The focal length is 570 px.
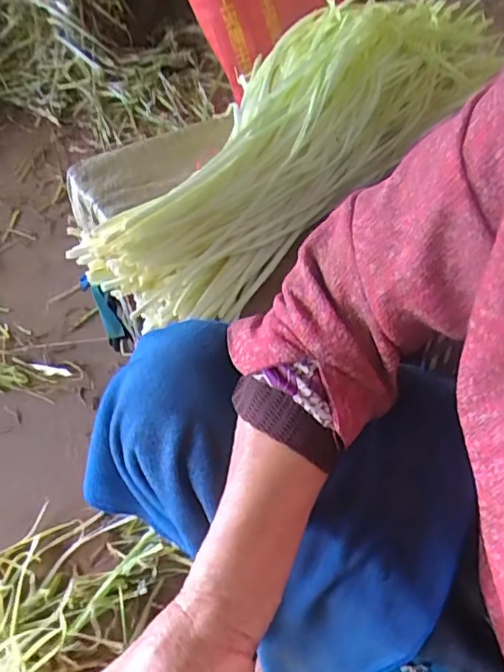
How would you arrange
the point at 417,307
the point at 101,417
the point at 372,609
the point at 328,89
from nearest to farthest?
the point at 417,307, the point at 372,609, the point at 101,417, the point at 328,89

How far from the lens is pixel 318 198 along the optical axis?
0.539 meters

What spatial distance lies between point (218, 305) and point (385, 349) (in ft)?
0.609

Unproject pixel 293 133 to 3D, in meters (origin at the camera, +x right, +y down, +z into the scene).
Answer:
(0.038, -0.184, 0.529)

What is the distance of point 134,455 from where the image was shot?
341mm

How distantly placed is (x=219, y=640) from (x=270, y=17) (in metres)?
0.950

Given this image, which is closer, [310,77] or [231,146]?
[231,146]

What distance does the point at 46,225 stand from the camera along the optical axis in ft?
3.268

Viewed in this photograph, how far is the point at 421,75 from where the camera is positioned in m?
0.632

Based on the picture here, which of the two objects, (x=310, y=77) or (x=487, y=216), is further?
(x=310, y=77)

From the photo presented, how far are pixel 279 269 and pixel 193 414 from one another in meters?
0.216

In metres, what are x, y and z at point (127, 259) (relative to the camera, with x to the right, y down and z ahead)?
(-0.092, -0.057, 0.434)

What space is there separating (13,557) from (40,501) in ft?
0.218

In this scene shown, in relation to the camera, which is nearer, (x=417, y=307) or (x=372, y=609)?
(x=417, y=307)

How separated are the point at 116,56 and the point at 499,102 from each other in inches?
44.44

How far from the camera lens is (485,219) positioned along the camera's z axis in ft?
0.803

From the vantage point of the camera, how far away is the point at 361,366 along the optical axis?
311mm

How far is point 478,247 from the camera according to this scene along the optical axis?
251 millimetres

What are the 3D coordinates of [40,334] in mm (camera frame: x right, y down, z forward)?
(-310, -2, 860)

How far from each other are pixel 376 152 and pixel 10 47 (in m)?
0.966

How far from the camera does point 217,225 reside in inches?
18.86

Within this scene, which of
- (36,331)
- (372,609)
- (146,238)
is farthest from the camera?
(36,331)

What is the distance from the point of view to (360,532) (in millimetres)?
333
